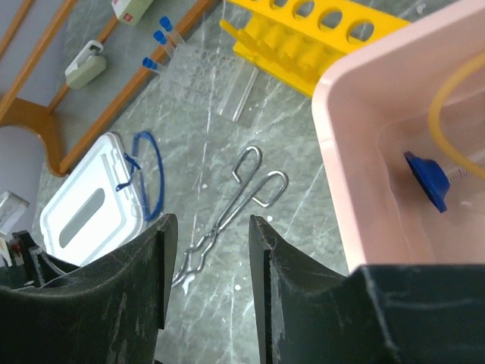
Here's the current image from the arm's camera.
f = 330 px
Q: Does the part of the pink bin at (377, 89) lie within pixel columns width / 2 to width?
A: Yes.
Q: Swinging the camera right or left would put the pink bin at (377, 89) farther from the centre of view. Which is it?
A: Left.
